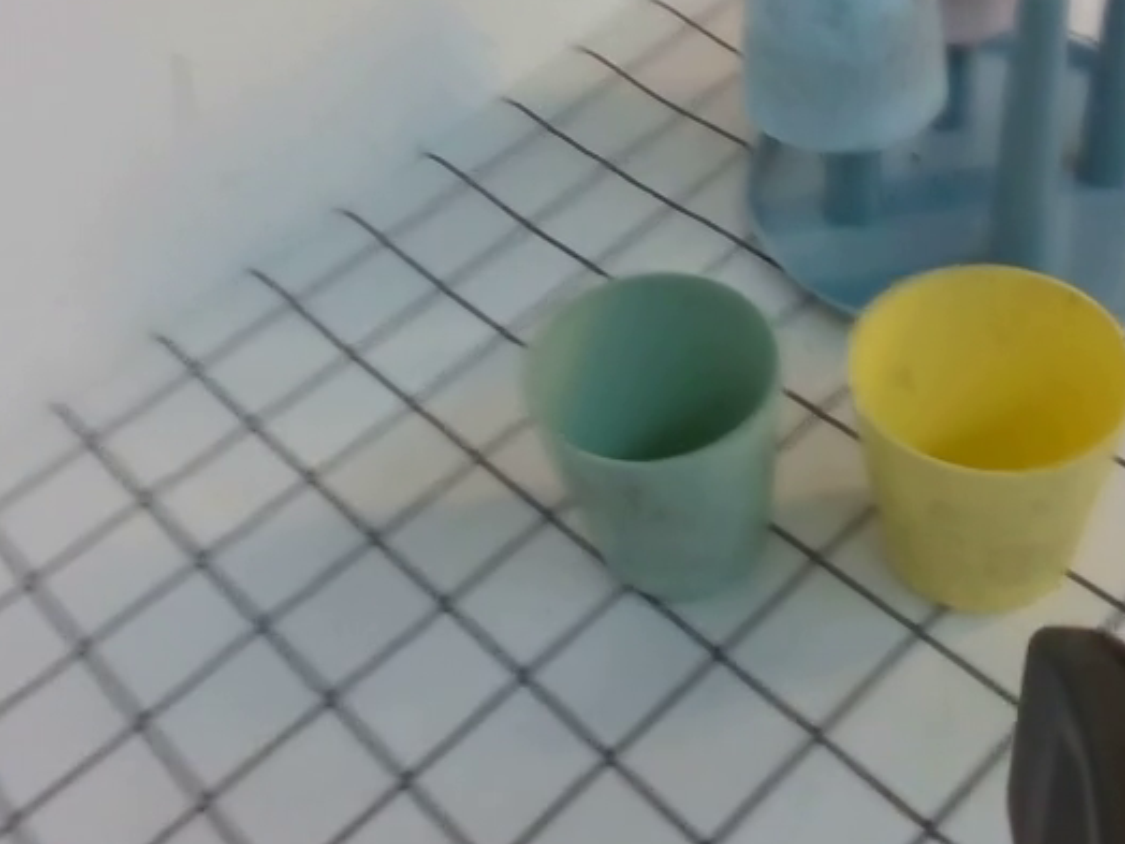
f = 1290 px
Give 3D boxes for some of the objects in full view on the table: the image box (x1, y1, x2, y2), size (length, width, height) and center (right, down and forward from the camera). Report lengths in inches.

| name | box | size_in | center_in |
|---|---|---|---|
| green cup | [524, 275, 779, 599] | [3.0, 3.0, 3.9] | [1.3, 0.5, 16.7] |

